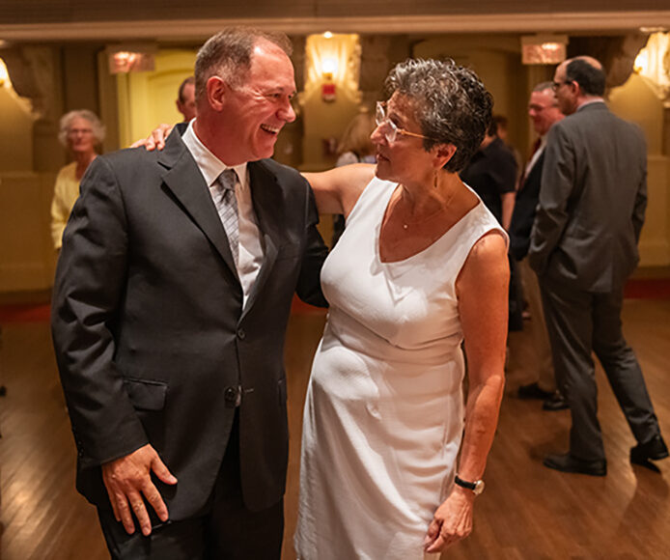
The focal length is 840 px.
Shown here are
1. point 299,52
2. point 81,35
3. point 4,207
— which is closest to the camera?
point 81,35

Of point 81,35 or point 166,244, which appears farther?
point 81,35

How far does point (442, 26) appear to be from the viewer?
682cm

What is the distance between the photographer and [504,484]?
13.1 ft

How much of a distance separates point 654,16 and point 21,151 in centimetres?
718

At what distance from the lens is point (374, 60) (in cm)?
977

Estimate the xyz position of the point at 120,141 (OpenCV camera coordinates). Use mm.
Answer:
(-2842, -1833, 11086)

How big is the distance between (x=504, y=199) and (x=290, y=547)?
11.5ft

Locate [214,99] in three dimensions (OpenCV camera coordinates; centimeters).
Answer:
(-26, -39, 184)

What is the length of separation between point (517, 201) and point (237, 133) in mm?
3382

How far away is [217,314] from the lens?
72.0 inches

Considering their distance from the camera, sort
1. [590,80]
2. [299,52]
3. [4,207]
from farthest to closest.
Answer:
[4,207] → [299,52] → [590,80]

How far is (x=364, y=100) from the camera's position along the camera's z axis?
10.5 m

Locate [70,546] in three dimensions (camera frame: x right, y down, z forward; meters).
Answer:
(-1.08, 1.09, 3.43)

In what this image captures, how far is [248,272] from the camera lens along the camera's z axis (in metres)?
1.91

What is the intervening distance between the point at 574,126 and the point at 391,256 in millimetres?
2333

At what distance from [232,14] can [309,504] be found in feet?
18.3

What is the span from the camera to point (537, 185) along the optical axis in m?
4.80

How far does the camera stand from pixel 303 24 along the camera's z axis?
695cm

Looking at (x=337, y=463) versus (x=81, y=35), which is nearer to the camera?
(x=337, y=463)

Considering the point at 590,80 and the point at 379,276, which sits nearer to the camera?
the point at 379,276

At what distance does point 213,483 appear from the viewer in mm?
1884

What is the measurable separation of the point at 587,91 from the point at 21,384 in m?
4.13
